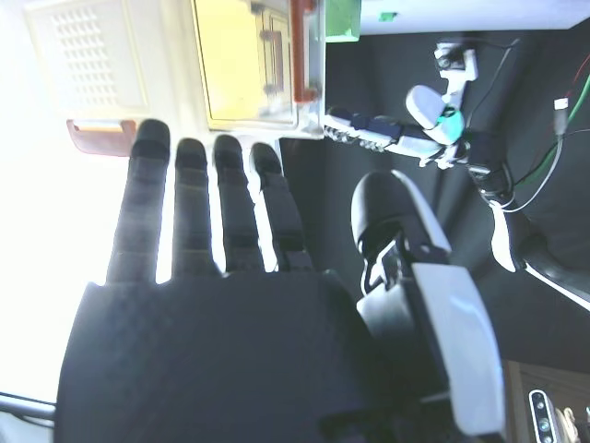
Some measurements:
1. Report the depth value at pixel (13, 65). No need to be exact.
The depth of pixel (13, 65) is 24 cm.
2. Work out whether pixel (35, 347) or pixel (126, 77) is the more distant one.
Of pixel (35, 347) and pixel (126, 77), the more distant from the viewpoint is pixel (35, 347).
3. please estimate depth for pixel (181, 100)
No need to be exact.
The camera sees pixel (181, 100) at a depth of 23 cm.
